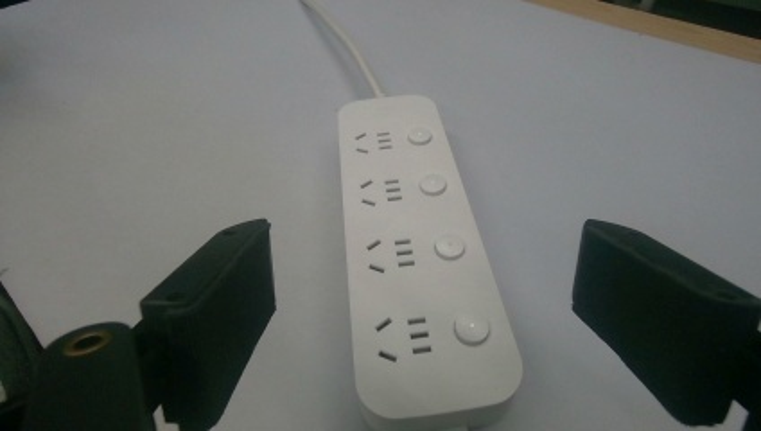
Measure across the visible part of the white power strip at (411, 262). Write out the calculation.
Real size ≈ 6.6 cm
Edge pixels: (348, 268), (487, 256)
Size in the image = √((487 − 348)² + (268 − 256)²) = 140 px
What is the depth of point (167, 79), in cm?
35.5
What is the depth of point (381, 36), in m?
0.388
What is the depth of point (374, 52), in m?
0.369
